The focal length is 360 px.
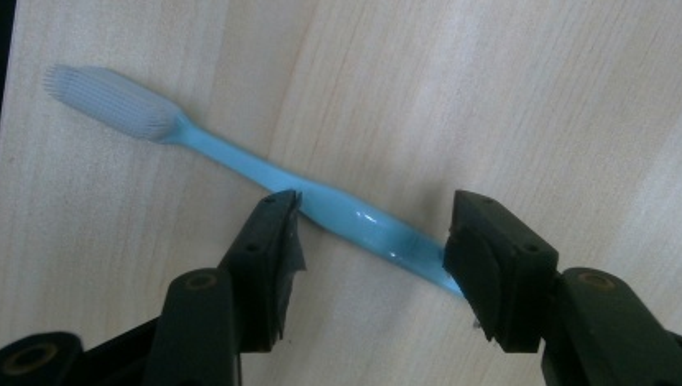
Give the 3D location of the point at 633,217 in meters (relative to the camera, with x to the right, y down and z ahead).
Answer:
(0.099, 0.008, 0.120)

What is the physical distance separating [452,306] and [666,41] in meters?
0.11

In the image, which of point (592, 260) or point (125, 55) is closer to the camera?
point (125, 55)

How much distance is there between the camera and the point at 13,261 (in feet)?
0.38

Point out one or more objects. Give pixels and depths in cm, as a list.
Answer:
- toothbrush (242, 156): 10.9 cm

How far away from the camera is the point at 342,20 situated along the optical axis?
0.335 feet

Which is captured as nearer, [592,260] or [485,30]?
[485,30]

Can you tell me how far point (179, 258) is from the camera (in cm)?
12.1

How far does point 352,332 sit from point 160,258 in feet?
0.24

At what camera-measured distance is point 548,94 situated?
10.8 cm

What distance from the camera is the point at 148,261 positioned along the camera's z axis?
0.12 metres

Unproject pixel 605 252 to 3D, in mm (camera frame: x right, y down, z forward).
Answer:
(92, 21, 123)

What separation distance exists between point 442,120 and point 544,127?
0.03 meters

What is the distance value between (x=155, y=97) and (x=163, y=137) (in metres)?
0.01

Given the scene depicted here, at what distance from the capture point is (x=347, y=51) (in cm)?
10.4

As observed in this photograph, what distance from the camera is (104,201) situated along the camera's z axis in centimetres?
11.4

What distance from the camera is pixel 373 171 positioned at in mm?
116
